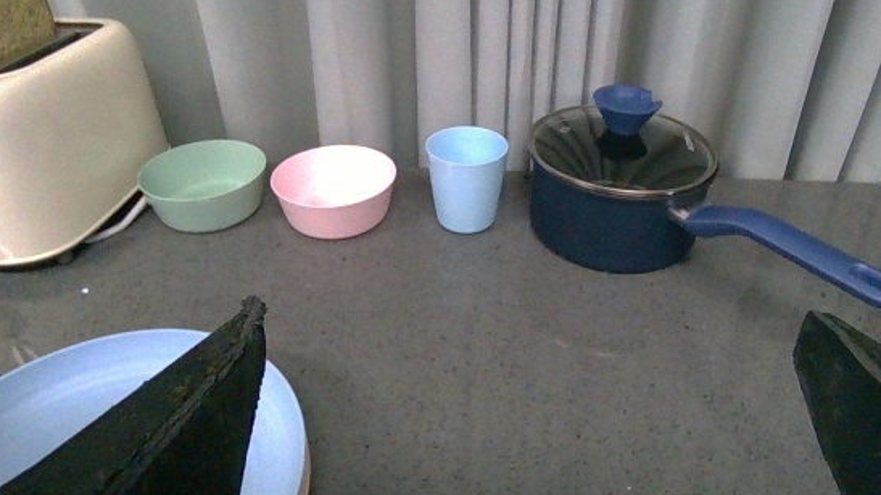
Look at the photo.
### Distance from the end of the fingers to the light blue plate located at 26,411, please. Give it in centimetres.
41.9 cm

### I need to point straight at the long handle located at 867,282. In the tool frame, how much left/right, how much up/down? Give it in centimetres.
24.0 cm to the right; 18.5 cm down

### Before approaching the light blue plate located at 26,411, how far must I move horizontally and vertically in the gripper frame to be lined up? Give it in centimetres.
28.1 cm to the left; 24.5 cm down

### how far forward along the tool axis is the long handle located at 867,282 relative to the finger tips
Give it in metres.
0.242 m

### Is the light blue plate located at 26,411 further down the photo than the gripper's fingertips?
yes

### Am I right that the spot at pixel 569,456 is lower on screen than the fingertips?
yes

